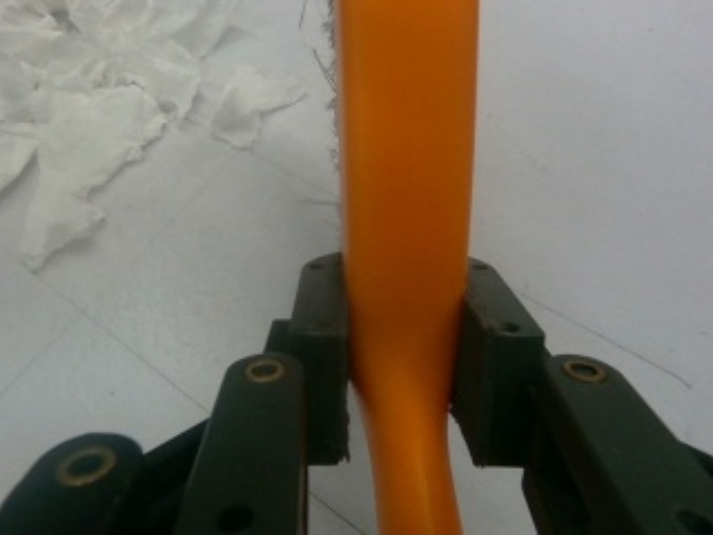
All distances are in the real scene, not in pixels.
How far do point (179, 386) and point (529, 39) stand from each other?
22.0cm

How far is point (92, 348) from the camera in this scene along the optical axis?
0.556 feet

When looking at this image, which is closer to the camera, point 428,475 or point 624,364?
point 428,475

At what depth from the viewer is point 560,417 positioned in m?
0.065

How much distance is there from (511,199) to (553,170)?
2.3 cm

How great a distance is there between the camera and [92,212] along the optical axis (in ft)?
0.647

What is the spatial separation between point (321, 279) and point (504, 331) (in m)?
0.036

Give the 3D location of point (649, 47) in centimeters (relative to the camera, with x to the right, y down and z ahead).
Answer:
(13.7, -10.3, 22.6)

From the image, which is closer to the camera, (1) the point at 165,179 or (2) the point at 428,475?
(2) the point at 428,475

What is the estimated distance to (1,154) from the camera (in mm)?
217

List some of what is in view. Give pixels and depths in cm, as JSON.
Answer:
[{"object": "scraps", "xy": [81, 101], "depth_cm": 23.0}]

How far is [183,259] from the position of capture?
18.5cm

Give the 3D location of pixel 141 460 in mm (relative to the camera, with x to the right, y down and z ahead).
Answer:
(-26, 23, 58)

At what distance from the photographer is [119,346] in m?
0.169

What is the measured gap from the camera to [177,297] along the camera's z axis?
177 mm

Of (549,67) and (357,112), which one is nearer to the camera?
(357,112)

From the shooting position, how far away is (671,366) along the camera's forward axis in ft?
0.513

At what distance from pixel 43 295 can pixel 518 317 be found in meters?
0.177
